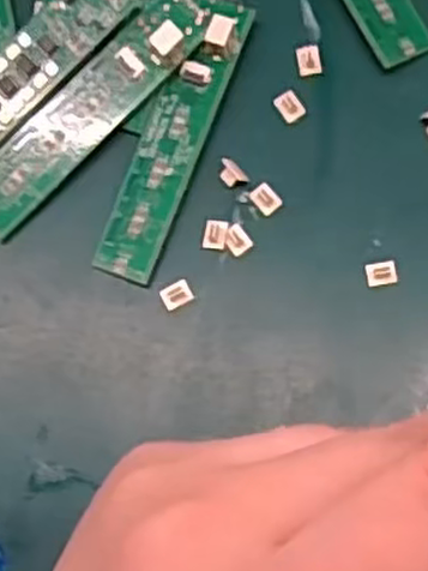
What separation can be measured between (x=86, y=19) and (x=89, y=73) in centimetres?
1.3

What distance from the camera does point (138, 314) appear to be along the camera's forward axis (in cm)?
23.4

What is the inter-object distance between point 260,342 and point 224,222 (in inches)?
1.38

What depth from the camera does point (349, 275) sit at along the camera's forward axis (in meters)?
0.23

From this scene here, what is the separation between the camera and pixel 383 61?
0.24m

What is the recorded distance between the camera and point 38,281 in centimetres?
24.0

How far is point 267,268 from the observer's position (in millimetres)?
235

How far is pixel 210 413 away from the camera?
223 mm

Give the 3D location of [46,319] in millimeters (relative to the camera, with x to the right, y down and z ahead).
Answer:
(-46, 10, 236)

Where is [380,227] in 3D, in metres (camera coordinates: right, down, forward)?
(0.047, -0.016, 0.236)

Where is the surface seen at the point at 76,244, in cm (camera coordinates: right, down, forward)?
(-3.8, -1.1, 24.0)

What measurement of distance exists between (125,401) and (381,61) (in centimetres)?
11.8

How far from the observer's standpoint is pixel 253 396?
22.4 centimetres

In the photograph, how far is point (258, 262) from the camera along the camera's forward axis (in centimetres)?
23.6

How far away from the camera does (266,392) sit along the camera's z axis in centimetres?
22.4

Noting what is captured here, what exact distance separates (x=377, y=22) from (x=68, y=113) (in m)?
0.09

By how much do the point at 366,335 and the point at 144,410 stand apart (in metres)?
0.06

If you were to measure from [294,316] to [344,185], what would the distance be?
0.04m
